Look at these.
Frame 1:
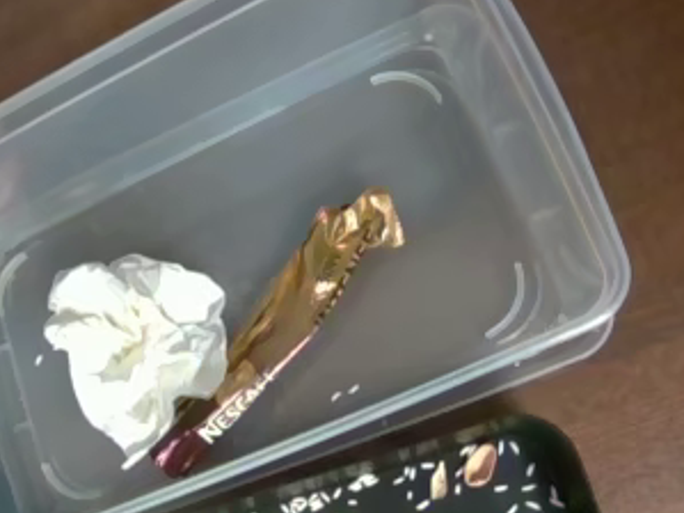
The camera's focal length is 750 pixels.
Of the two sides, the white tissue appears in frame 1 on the left.
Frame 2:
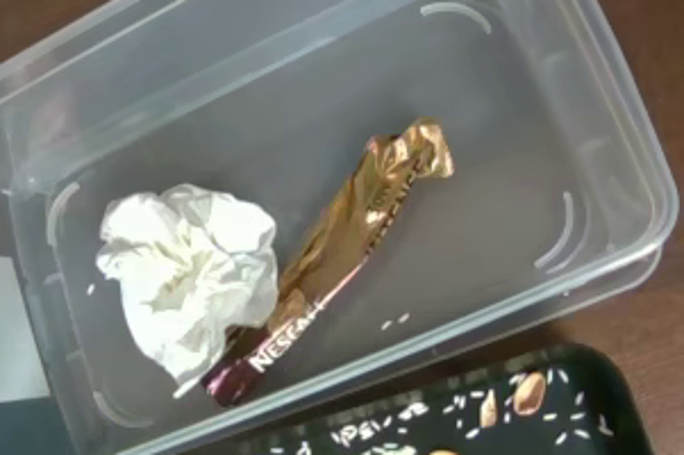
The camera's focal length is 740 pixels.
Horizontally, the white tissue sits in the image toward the left.
